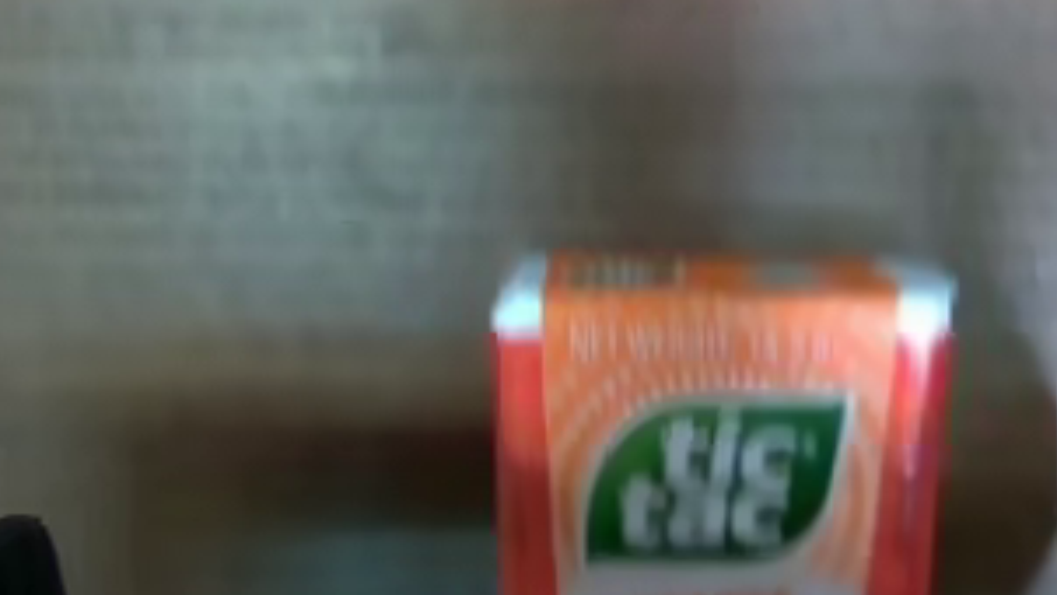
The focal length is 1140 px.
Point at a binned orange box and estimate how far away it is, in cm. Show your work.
Position in the image: (722, 383)
Endpoints: (502, 530), (932, 530)
Apparent span = 932 - 502 = 430 px
Physical span ≈ 3.5 cm
Depth = focal length × physical span / apparent span = 1140 × 3.5 / 430 = 9.3 cm
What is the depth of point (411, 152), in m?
0.104
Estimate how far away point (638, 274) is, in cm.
9.8
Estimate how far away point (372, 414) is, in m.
0.107
